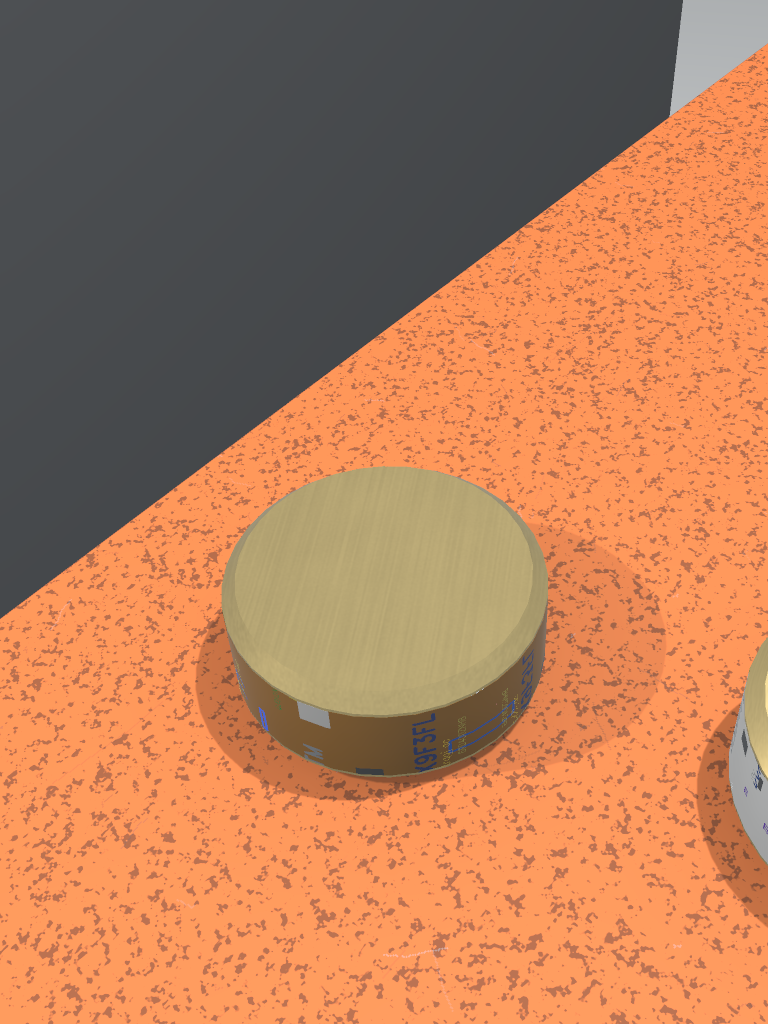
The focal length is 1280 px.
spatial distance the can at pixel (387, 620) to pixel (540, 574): 1.7 inches
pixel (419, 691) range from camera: 12.0 inches
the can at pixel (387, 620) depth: 12.5 inches
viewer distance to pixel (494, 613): 12.5 inches
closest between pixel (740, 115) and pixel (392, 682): pixel (392, 682)
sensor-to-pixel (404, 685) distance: 12.0 inches
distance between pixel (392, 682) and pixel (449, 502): 2.4 inches
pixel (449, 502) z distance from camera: 13.6 inches
